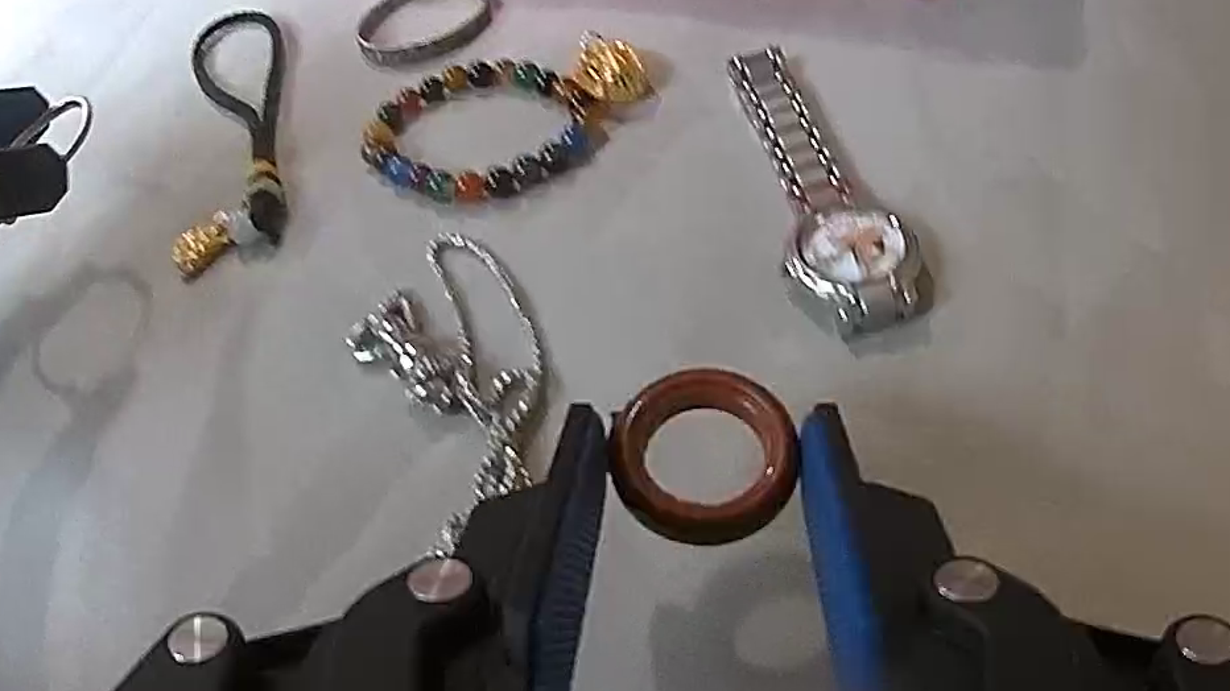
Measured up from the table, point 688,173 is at 0.0 inches.
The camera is 5.7 inches above the table.
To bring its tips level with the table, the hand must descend 0.9 inches.
